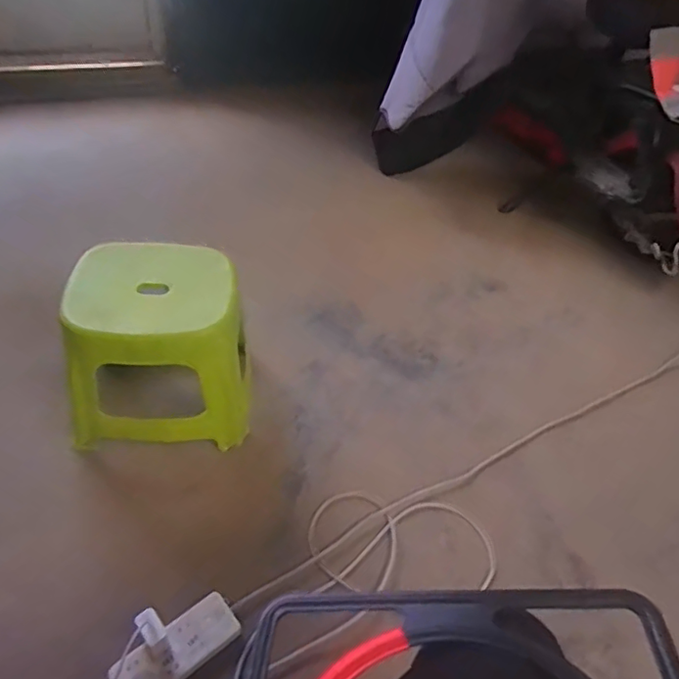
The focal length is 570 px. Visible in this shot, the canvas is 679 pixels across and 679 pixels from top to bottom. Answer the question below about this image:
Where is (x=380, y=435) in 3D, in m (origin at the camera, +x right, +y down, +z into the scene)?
(0.088, 0.209, 1.224)

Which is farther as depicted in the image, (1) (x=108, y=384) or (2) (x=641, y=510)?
(1) (x=108, y=384)

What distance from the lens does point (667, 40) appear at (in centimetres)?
138.5

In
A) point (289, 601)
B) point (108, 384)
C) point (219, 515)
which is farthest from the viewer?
point (108, 384)

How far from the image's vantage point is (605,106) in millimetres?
1687

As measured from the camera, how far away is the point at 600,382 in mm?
1464

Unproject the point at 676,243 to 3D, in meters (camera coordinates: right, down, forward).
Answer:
(0.949, -0.271, 1.592)

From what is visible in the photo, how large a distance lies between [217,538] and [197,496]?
89mm

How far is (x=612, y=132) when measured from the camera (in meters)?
1.707

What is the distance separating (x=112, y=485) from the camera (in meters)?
1.051

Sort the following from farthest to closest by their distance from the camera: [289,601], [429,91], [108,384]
1. [429,91]
2. [108,384]
3. [289,601]

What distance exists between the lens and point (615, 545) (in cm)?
114.3

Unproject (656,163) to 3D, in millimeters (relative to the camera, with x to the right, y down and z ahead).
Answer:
(888, -491, 1581)

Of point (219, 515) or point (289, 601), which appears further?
point (219, 515)

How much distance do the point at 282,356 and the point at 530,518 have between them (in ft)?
2.321

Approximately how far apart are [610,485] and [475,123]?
1515 millimetres

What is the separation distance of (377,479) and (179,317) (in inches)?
20.81

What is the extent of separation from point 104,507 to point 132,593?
16.1cm

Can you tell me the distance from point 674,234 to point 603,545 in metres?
0.943

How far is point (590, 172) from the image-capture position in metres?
1.788

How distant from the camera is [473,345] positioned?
5.054 feet

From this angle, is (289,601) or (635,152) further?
(635,152)

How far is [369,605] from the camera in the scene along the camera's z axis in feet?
1.650
